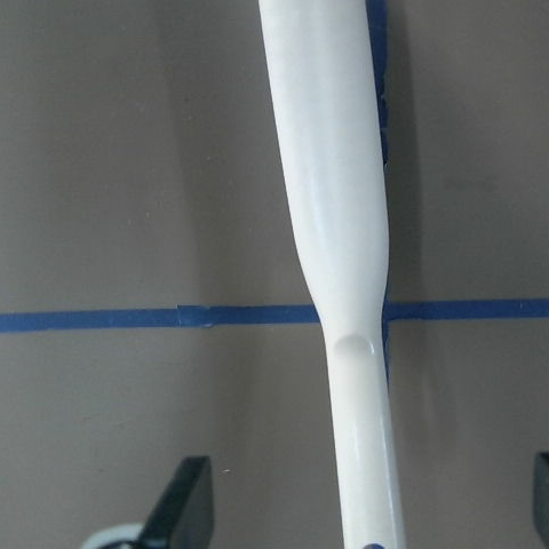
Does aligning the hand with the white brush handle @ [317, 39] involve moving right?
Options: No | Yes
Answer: No
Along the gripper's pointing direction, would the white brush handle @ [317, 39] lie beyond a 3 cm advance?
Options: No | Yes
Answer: Yes
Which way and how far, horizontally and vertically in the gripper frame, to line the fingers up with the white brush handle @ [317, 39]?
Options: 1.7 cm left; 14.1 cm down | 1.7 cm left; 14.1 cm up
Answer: 1.7 cm left; 14.1 cm up
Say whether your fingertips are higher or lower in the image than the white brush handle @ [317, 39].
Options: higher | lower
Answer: lower
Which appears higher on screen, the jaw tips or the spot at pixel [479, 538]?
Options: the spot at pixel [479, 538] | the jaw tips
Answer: the jaw tips
